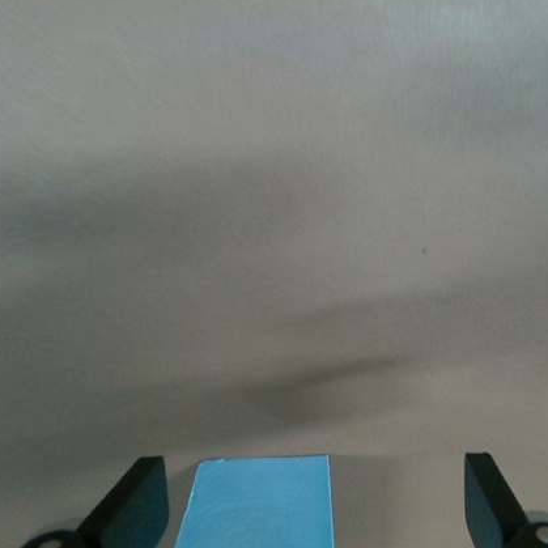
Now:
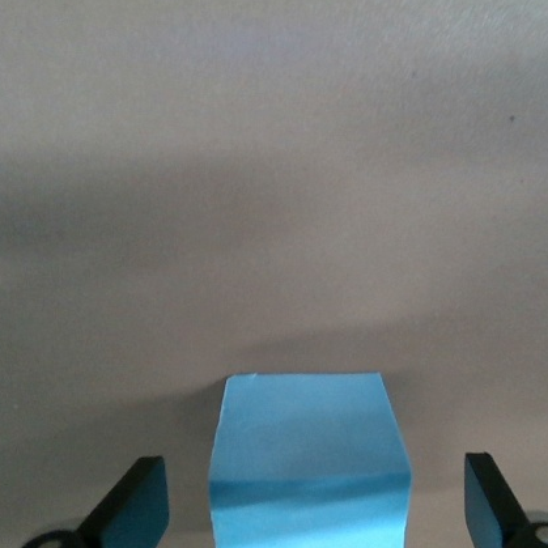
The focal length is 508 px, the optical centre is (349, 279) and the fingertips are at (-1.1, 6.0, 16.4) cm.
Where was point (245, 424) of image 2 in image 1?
[207, 511]
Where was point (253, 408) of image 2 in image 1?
[217, 494]
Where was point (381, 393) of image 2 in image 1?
[322, 477]
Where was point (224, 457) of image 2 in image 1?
[187, 543]
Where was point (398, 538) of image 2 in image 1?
out of view
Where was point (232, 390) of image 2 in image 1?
[201, 475]
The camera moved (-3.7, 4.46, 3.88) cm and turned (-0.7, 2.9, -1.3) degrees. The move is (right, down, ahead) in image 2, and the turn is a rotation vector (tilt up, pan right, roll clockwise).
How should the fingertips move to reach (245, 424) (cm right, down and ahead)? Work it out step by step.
In image 1: (207, 511)
Lens distortion: small
Corrected for the turn = (207, 511) rotated by (0.7, -2.9, 1.3) degrees = (174, 504)
Parallax in y = 504 − 424 = 80 px
Pixels from centre = 504 − 279 = 225 px
Depth = (focal length × move down − pixels from centre × move ahead) / parallax = (508 × 4.46 − 225 × 3.88) / 80 = (2265.68 − 873) / 80 = 1392.68 / 80 = 17.4 cm
Right of the camera = (x − centre x) × depth / focal length = (245 − 349) × 17.4 / 508 = -3.6 cm
Down from the camera = (y − centre y) × depth / focal length = (424 − 279) × 17.4 / 508 = 5.0 cm
Offset = (right, down, depth) − fingertips = (-3.6, 5.0, 17.4) − (-1.1, 6.0, 16.4) = (-2.5, -1.0, 1.0) cm
Would the fingertips close on that exact spot? maybe
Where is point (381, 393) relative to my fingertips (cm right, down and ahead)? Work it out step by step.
In image 1: (322, 477)
Lens distortion: small
Corrected for the turn = (322, 477) rotated by (0.7, -2.9, 1.3) degrees = (292, 470)
Parallax in x = 292 − 381 = -89 px
Pixels from centre = 292 − 349 = -57 px
Depth = (focal length × move right − pixels from centre × move ahead) / parallax = (508 × (-3.7) − (-57) × 3.88) / (-89) = (-1879.6 − (-221.16)) / (-89) = -1658.44 / (-89) = 18.6 cm
Right of the camera = (x − centre x) × depth / focal length = (381 − 349) × 18.6 / 508 = 1.2 cm
Down from the camera = (y − centre y) × depth / focal length = (393 − 279) × 18.6 / 508 = 4.2 cm
Offset = (right, down, depth) − fingertips = (1.2, 4.2, 18.6) − (-1.1, 6.0, 16.4) = (2.3, -1.8, 2.2) cm
Would the fingertips close on that exact spot? no
